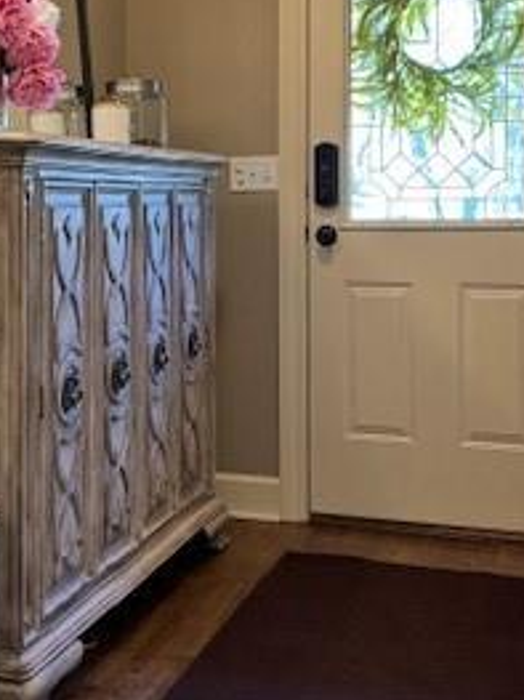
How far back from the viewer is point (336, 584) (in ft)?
10.1

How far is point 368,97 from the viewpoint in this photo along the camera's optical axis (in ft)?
11.3

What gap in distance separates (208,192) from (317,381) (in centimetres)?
72

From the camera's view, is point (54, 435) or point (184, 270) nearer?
point (54, 435)

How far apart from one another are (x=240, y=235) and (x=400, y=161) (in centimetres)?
54

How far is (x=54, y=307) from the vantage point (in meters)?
2.23

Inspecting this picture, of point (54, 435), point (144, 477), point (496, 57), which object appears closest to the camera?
point (54, 435)

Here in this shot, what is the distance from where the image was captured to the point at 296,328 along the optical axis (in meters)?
3.58

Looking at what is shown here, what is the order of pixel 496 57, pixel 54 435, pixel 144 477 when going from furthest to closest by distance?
pixel 496 57
pixel 144 477
pixel 54 435

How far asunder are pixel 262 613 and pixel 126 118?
4.27 feet

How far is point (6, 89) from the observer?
7.83 feet

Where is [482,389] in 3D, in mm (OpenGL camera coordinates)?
(631, -108, -3475)

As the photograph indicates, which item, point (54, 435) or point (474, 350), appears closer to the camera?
point (54, 435)

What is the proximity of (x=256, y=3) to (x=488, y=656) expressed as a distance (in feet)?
6.49

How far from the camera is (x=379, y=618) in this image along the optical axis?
285cm

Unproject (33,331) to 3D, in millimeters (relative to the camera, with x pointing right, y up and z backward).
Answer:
(-420, 34, -2127)

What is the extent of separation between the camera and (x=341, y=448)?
3615mm

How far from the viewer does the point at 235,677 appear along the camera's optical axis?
249 cm

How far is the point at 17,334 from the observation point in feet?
6.88

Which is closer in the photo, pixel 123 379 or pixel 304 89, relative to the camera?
pixel 123 379

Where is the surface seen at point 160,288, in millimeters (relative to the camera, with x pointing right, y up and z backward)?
(-249, 151, -2861)

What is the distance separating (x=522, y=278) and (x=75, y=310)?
1541 millimetres

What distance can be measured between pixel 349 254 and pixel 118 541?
1284 millimetres
